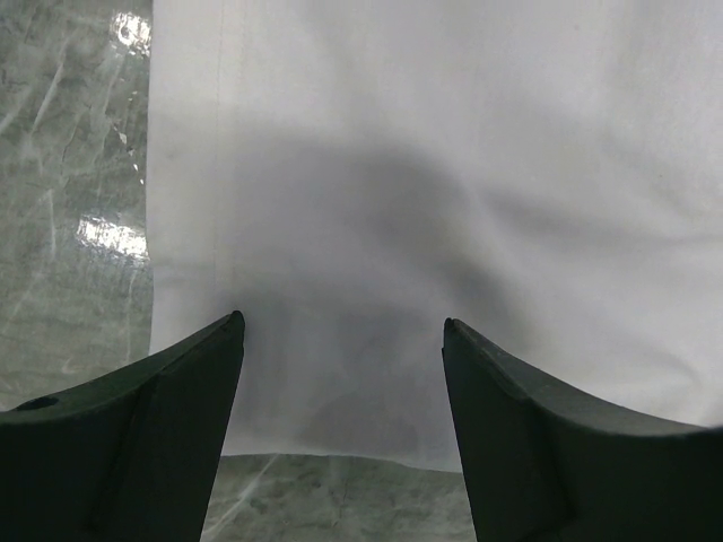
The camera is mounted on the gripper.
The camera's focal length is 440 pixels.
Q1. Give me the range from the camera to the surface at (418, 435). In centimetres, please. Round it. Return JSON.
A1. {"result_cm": 18}

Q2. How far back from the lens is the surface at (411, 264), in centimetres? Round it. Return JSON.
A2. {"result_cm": 16}

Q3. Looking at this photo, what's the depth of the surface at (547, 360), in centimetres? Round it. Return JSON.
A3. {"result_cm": 18}

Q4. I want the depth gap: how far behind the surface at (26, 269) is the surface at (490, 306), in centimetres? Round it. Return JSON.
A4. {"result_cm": 3}

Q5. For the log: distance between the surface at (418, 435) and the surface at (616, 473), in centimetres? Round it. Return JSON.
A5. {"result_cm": 13}

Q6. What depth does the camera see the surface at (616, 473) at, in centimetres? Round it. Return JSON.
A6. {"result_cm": 5}

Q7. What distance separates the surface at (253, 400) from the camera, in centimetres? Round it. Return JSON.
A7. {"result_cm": 16}

